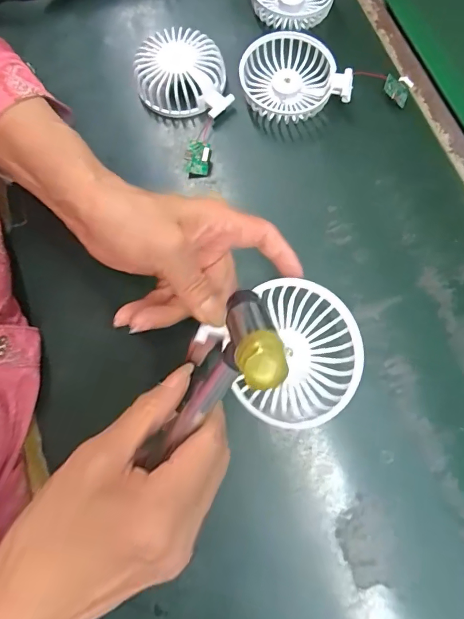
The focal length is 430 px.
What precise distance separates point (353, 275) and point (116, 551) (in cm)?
24.4

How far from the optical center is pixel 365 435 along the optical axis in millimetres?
350

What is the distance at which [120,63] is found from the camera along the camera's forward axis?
407mm

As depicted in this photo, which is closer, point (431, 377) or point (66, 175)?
point (66, 175)

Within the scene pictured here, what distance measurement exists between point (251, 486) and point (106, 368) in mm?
143

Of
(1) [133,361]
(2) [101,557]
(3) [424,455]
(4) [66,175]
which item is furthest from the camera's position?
(1) [133,361]

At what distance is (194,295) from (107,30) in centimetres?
32.4

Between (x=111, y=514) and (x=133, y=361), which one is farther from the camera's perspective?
(x=133, y=361)

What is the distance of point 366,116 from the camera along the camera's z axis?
14.84 inches

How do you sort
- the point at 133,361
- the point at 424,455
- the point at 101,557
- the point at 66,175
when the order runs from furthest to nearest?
1. the point at 133,361
2. the point at 424,455
3. the point at 66,175
4. the point at 101,557

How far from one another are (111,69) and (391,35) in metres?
0.30

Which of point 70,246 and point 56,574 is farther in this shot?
point 70,246

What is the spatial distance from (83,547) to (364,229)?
0.925ft

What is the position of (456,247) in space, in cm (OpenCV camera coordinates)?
(19.7, -5.7, 35.9)

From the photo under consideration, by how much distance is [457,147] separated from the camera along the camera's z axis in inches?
14.69

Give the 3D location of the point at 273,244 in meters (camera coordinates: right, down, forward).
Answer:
(0.030, -0.050, 0.299)

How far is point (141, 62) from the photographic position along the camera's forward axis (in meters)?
0.36

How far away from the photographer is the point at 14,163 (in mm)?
303

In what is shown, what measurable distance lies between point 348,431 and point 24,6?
1.680 ft

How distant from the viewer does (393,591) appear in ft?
1.12

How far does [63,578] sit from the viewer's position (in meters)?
0.23

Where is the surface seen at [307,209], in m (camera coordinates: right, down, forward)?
(0.070, -0.094, 0.374)

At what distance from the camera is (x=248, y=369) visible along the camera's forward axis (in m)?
0.22
